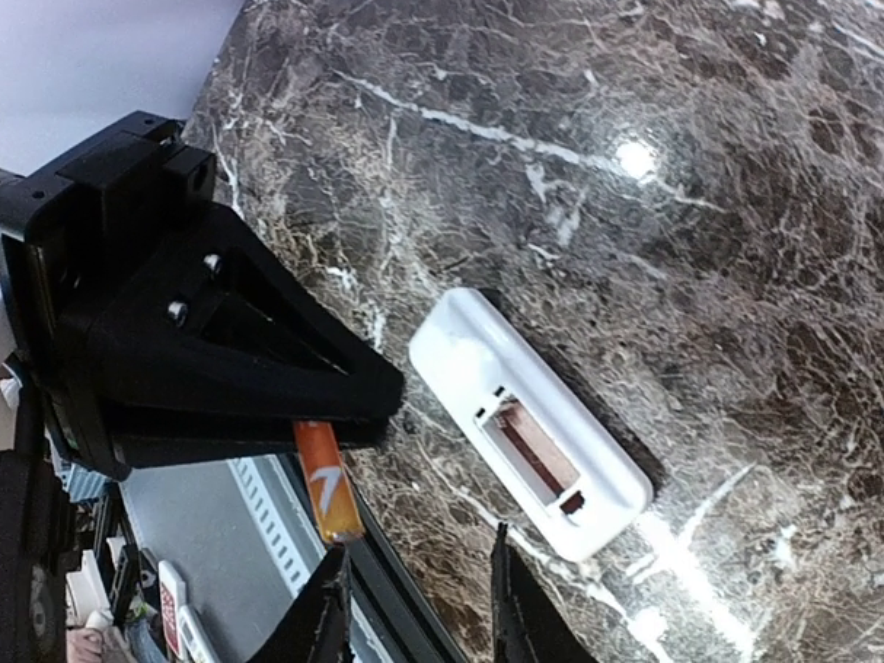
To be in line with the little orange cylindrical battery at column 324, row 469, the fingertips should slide 23 mm to the left.
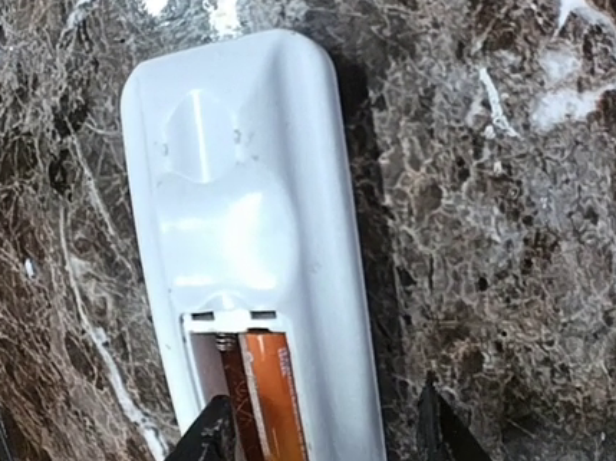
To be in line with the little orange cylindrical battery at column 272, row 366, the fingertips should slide 11 mm to the left.
